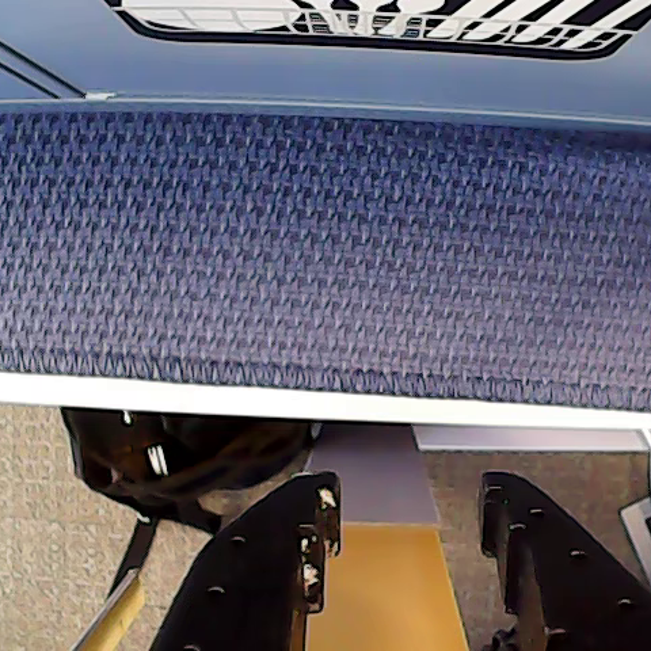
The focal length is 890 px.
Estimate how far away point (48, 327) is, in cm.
25.4
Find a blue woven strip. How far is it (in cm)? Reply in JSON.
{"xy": [399, 258], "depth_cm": 25.4}
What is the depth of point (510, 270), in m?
0.26
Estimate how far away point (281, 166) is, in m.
0.25
